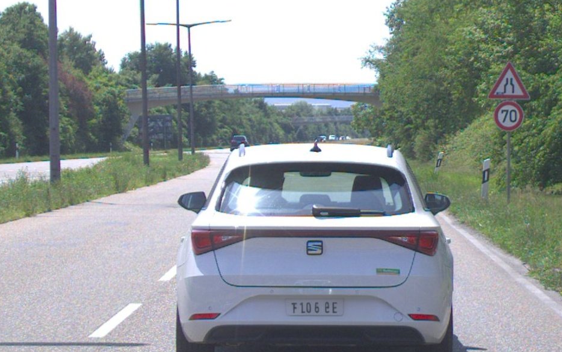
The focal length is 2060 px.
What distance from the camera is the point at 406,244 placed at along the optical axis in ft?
38.1

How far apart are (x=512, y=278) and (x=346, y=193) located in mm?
10675

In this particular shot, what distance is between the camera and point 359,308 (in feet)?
37.8

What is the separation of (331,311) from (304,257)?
34 centimetres

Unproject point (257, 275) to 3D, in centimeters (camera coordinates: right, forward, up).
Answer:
(-13, 1158, -55)

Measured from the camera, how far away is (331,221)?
11601 millimetres

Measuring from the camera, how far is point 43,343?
15.2m

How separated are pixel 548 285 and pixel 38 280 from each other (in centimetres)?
526

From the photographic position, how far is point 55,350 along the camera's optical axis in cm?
1462

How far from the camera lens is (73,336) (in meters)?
15.7

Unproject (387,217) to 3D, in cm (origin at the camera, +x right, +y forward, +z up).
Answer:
(60, 1168, -23)

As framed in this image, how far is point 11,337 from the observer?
15.6 m

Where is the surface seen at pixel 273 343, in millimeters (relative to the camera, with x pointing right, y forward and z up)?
(-40, 11593, -935)

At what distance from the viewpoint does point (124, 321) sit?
16856 millimetres

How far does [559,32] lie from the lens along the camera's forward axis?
171 feet
